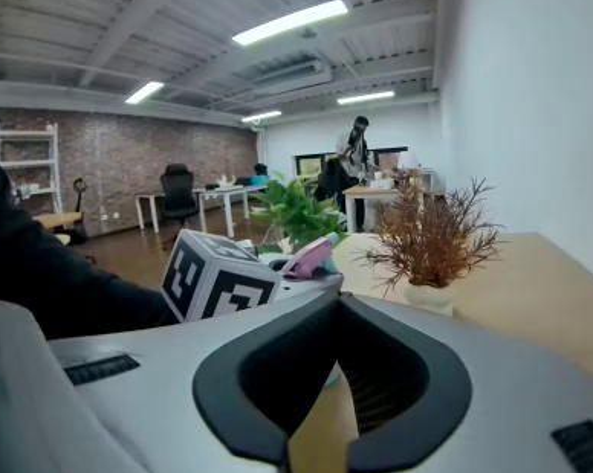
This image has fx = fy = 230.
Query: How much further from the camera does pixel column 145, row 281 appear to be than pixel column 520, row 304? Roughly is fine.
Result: Pixel column 145, row 281 is farther by 2.4 m.
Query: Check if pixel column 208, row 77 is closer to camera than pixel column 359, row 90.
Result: yep
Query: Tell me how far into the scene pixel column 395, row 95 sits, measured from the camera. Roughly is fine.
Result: Estimated at 4.4 m.
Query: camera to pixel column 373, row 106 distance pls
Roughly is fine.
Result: The depth is 4.5 m.
